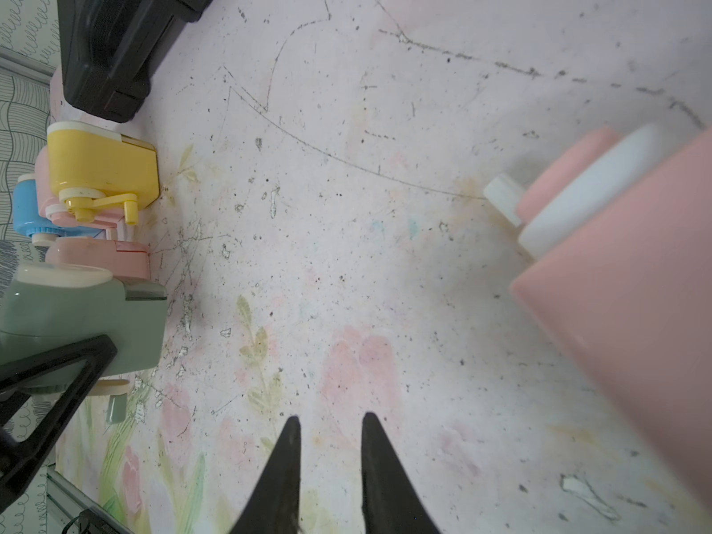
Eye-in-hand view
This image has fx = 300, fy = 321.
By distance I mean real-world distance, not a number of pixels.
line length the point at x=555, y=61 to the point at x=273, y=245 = 7.1 inches
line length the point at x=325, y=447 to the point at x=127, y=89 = 15.1 inches
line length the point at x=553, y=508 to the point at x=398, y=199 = 5.7 inches
